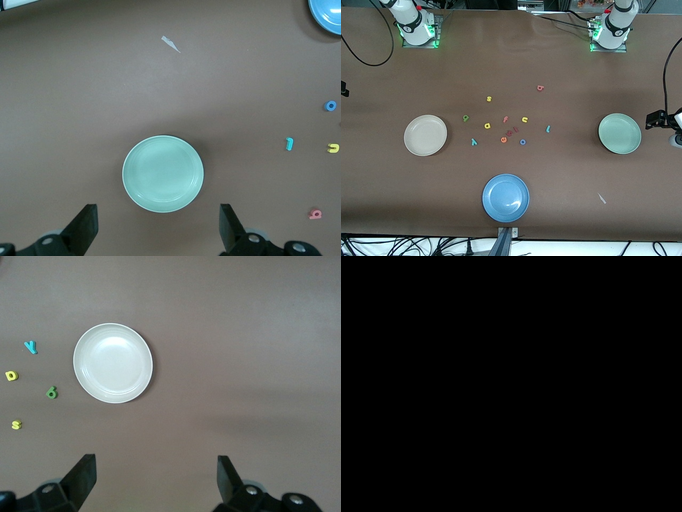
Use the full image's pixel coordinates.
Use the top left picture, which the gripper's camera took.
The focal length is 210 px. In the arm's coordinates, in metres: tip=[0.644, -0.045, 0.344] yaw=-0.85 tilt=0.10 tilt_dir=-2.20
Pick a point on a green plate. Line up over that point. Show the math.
Green plate: at (163, 174)
Going straight down, the gripper lands at: (164, 129)
Gap right in the picture ≈ -0.005 m
Gap up in the picture ≈ -0.115 m
Picture right, in the arm's axes = (cos(yaw), sin(yaw)) = (cos(-0.85), sin(-0.85)) = (0.660, -0.751)
Picture up, in the arm's axes = (-sin(yaw), cos(yaw)) = (0.751, 0.660)
Move = gap right × picture right + gap up × picture up = -0.005 × (0.660, -0.751) + (-0.115) × (0.751, 0.660) = (-0.090, -0.072) m
Target = tip + move = (0.644, -0.045) + (-0.090, -0.072) = (0.554, -0.117) m
Distance to move = √((-0.090)² + (-0.072)²) = 0.115 m
Lined up before the move (within 0.02 m)? 0.115 ≥ 0.02, so no
